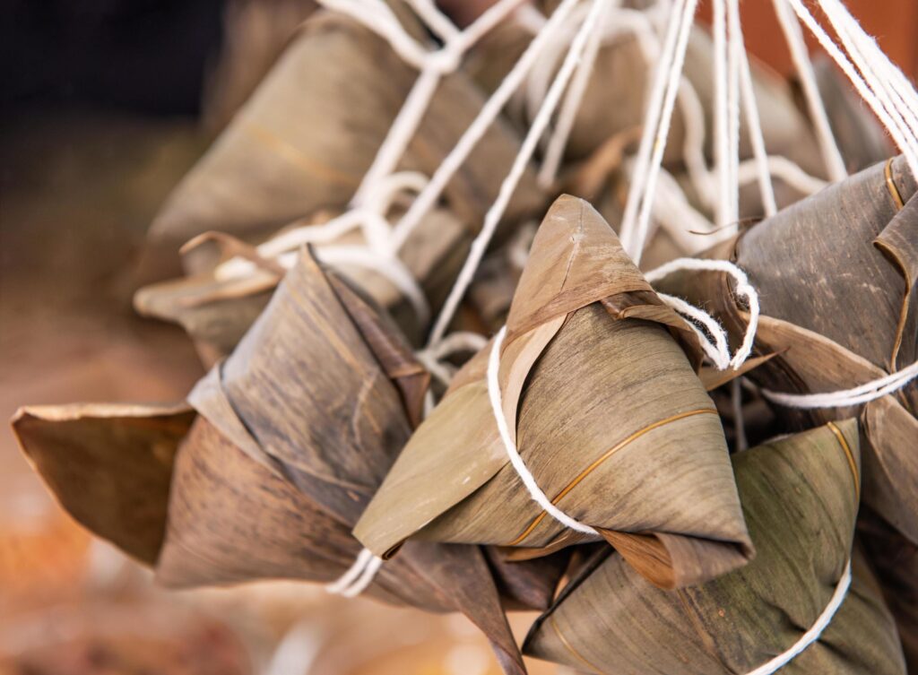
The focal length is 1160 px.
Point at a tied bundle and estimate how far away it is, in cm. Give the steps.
Position in the image: (575, 425)
Edge pixels: (489, 540), (665, 307)
Size in pixels = sqrt((665 - 489)^2 + (540 - 307)^2) = 292 px
True size ≈ 6.3 cm
Depth = focal length * true size / size in pixels = 1160 * 6.3 / 292 = 25.0 cm
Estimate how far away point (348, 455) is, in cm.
29.8
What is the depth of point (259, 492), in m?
0.30
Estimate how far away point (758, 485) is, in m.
0.27
